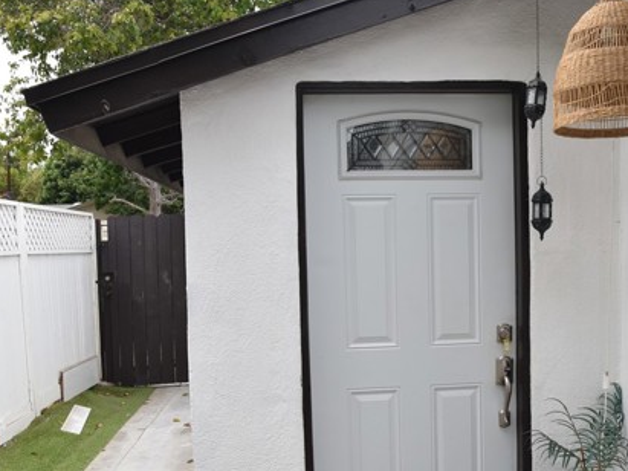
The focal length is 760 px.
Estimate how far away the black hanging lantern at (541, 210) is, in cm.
356.6
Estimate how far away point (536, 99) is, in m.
3.356
